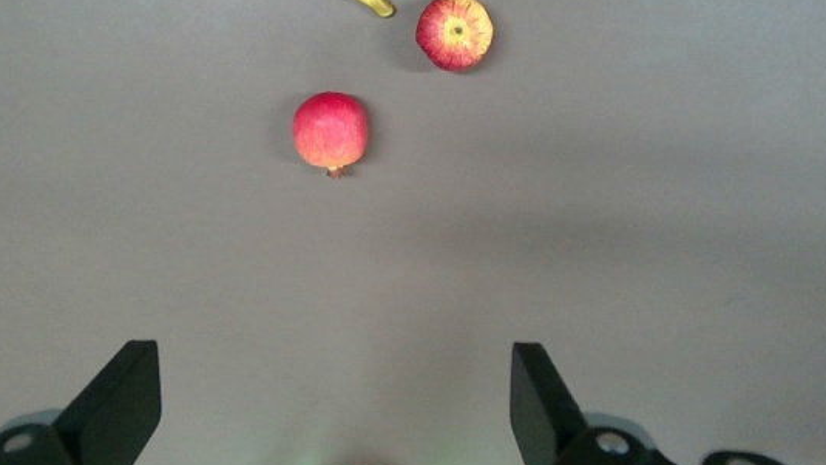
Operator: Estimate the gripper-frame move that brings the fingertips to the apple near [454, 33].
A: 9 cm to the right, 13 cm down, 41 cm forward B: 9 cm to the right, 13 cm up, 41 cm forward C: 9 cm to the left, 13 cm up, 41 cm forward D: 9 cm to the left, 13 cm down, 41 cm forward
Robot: B
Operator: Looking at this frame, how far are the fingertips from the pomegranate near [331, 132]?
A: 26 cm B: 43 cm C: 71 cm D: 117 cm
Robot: B
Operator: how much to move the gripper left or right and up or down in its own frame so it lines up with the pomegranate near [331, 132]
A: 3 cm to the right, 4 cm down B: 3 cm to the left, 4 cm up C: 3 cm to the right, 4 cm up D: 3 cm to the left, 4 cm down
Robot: B
